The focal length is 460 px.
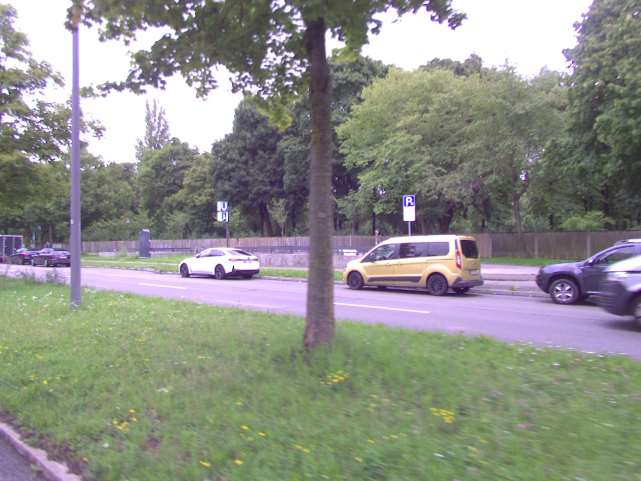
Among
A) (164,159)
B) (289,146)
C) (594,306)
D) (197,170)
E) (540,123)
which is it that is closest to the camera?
(594,306)

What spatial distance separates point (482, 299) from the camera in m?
12.8

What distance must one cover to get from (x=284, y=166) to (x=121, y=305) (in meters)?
41.5

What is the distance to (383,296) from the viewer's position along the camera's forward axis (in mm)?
13694

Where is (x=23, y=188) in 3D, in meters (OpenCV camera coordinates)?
(-7.79, -1.32, 11.93)

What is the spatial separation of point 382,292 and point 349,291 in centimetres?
113

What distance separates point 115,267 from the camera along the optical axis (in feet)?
106

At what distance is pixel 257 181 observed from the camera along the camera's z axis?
170 feet

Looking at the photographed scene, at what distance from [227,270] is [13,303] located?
11603mm

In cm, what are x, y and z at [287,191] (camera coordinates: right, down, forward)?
(-349, -499, 4811)

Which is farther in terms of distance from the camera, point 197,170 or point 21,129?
point 197,170

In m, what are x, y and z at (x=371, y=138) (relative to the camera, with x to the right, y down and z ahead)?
(3.51, -6.87, 31.81)

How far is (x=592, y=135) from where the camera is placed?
60.6 ft

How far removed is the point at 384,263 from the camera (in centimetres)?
1519

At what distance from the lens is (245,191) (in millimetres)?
52200

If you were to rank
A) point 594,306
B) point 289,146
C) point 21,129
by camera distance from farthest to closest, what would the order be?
point 289,146 → point 21,129 → point 594,306

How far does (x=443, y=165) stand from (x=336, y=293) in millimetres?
20877

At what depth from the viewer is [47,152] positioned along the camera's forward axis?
12095 millimetres

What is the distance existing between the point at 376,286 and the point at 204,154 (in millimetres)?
61013

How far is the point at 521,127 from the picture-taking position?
24.3 meters

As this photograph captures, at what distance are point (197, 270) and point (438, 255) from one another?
12607 millimetres

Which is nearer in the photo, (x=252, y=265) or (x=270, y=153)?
(x=252, y=265)
